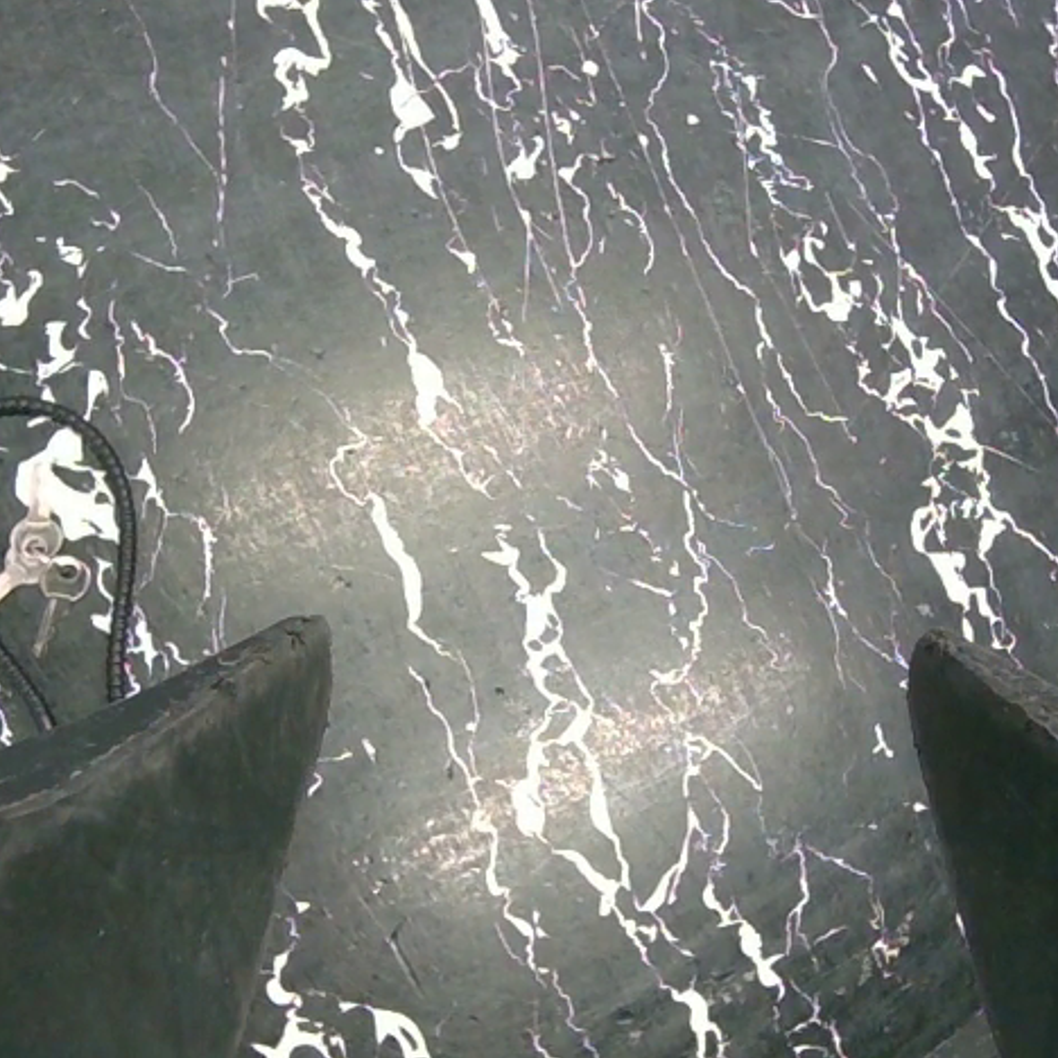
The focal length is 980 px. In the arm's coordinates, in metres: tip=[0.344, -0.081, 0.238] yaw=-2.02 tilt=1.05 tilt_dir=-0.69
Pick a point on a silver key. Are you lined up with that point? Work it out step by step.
Silver key: pixel (66, 575)
Where the gripper would land if lowered vertically: (385, 647)
Error right in the image ≈ -0.102 m
Error up in the image ≈ 0.023 m
Image right, in the arm's axes = (cos(yaw), sin(yaw)) = (cos(-2.02), sin(-2.02)) = (-0.434, -0.901)
Image up, in the arm's axes = (-sin(yaw), cos(yaw)) = (0.901, -0.434)
Move = error right × image right + error up × image up = -0.102 × (-0.434, -0.901) + 0.023 × (0.901, -0.434) = (0.065, 0.082) m
Target = tip + move = (0.344, -0.081) + (0.065, 0.082) = (0.409, 0.001) m
Length of the move = √(0.065² + 0.082²) = 0.105 m
Lined up (within 0.02 m)? 0.105 ≥ 0.02, so no
